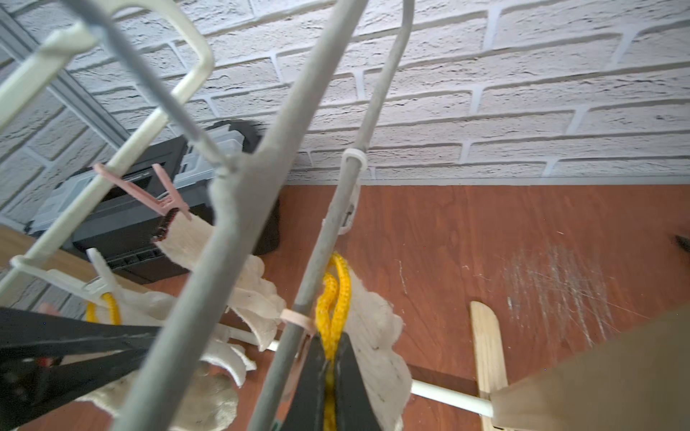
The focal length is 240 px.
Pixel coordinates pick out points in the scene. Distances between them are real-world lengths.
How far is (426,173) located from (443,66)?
0.187 metres

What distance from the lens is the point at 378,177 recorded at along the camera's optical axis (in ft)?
1.676

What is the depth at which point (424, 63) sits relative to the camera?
0.337m

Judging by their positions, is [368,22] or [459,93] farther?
[459,93]

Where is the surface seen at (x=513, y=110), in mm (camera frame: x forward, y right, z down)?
(366, 275, -143)

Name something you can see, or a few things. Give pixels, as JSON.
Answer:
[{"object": "white hanger", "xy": [123, 149]}, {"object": "off-white glove", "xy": [377, 336]}]

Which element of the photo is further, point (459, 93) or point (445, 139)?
point (445, 139)

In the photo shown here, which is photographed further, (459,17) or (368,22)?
(368,22)

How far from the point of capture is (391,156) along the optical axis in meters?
0.466

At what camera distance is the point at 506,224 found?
395mm

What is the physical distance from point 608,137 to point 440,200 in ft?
0.839

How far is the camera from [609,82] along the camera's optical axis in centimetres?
31.8

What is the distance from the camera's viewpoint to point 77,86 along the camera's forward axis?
511 mm

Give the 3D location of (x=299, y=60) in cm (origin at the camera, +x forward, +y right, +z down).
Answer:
(38.0, -5.3, -22.1)

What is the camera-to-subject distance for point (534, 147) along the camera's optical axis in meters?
0.404

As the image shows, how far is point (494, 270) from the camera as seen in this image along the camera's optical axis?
14.15 inches

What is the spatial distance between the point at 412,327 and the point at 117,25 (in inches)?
25.63

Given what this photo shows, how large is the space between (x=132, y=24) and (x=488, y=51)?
1.791 feet
